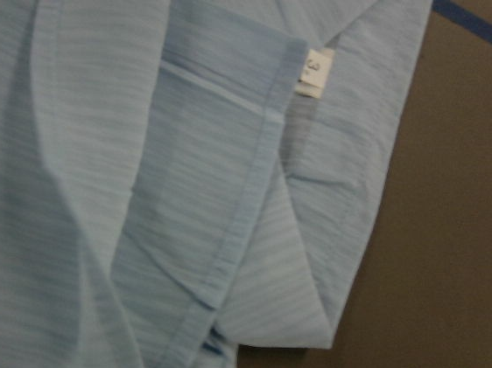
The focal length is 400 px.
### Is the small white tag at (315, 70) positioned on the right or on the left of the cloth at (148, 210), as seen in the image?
right

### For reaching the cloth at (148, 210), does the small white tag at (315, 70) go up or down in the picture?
down

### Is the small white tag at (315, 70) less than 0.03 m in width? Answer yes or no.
yes

